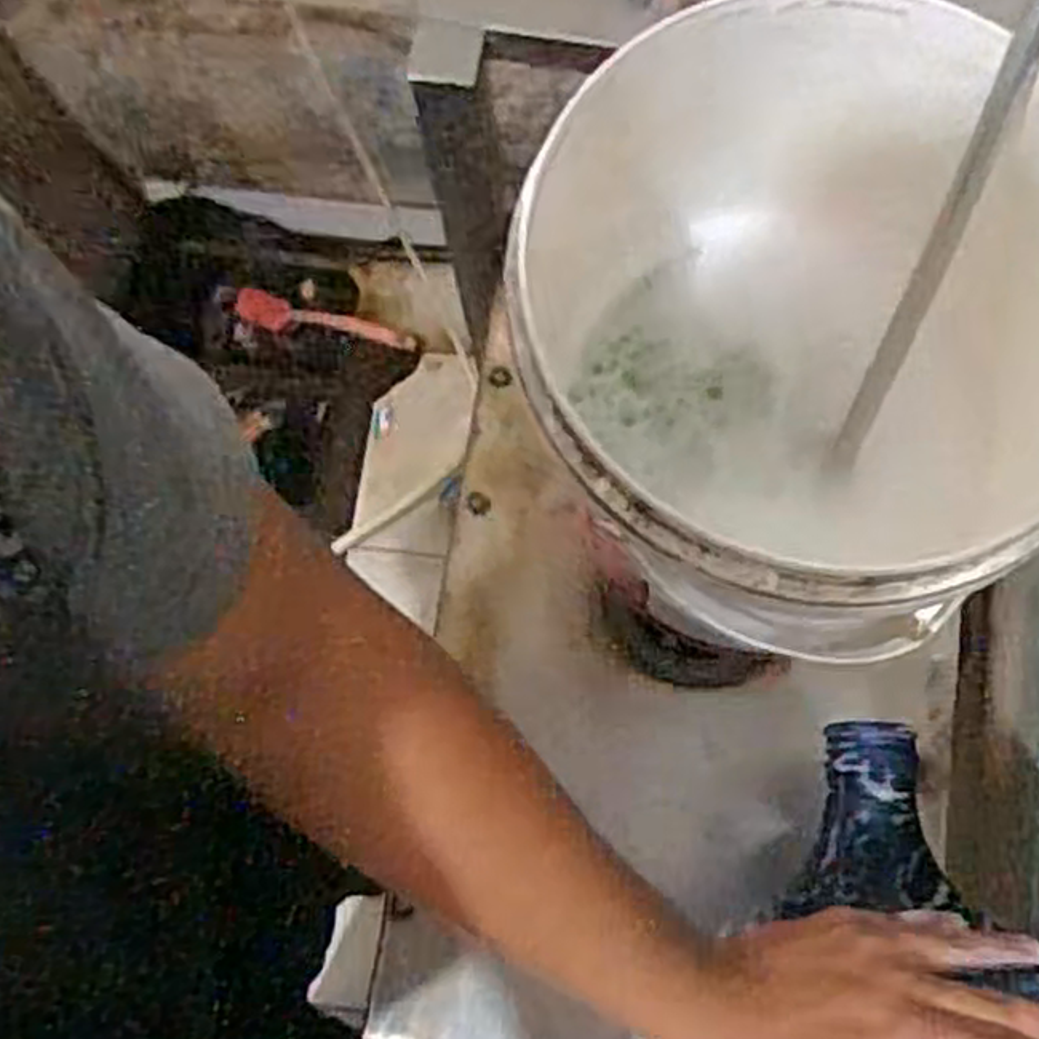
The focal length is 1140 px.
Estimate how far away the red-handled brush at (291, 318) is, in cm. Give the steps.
Opposite edges: (232, 300), (416, 352)
Real span parallel to the image plane ≈ 26.9 cm
Span in the image = √((416 - 232)² + (352 - 300)²) = 191 px
Distance = focal length × real span / span in the image = 1140 × 26.9 / 191 = 160.6 cm
